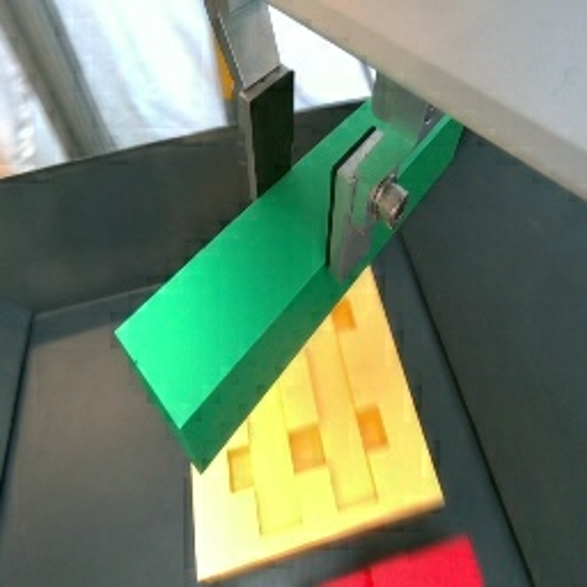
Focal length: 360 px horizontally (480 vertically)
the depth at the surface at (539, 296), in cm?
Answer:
36.9 cm.
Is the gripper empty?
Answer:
No, it isn't.
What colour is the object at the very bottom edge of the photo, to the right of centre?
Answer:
The object there is red.
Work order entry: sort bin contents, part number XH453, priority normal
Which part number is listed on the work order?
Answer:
XH453
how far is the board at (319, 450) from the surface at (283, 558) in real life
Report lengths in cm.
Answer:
8.4 cm.
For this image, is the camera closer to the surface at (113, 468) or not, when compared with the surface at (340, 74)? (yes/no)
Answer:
Yes.
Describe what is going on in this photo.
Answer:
A gripper with metal fingers holds a long green block above a dark bin. Below it lies a pale yellow board with rectangular recesses, and part of a red object shows at the bottom edge. Something pale and bright is visible beyond the bin's far side.
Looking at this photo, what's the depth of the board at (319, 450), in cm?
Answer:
37.0 cm.
